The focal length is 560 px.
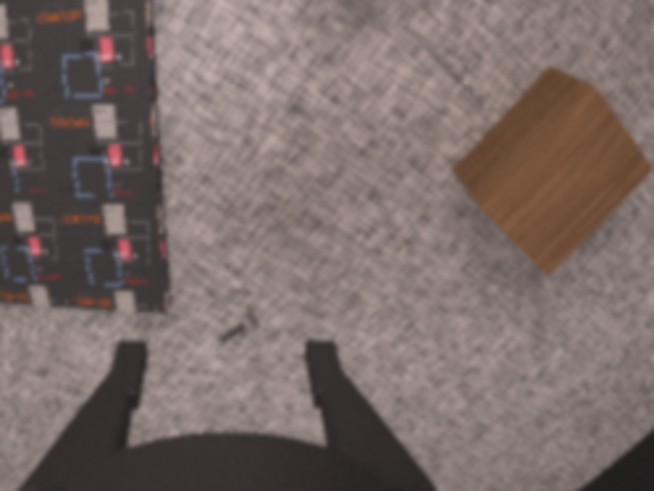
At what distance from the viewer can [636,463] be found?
164.1 centimetres

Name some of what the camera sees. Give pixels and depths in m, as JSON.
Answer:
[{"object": "book", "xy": [30, 98], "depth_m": 0.243}, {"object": "bolt", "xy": [237, 329], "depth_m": 0.319}, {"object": "block", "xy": [552, 166], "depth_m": 0.242}]

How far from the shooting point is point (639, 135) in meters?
0.290

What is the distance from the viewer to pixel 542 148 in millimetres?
237

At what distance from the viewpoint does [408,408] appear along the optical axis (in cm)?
37.1

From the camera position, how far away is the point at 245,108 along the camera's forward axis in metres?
0.267

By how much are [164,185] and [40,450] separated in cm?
25.5

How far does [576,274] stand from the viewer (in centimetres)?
33.0

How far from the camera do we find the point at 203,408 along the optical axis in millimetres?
359

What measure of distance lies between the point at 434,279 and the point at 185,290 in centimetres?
14.4

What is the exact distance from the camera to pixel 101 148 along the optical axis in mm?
259

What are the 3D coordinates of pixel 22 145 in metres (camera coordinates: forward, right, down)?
(0.254, -0.155, -0.051)

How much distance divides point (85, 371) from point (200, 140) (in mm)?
180

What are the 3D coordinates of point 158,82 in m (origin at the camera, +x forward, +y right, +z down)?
(0.257, -0.081, -0.080)
